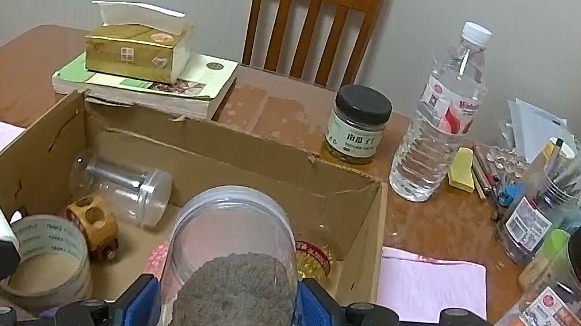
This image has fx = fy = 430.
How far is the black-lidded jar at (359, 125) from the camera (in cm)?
52.4
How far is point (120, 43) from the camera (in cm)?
54.2
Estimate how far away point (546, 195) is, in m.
0.384
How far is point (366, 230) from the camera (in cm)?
33.5
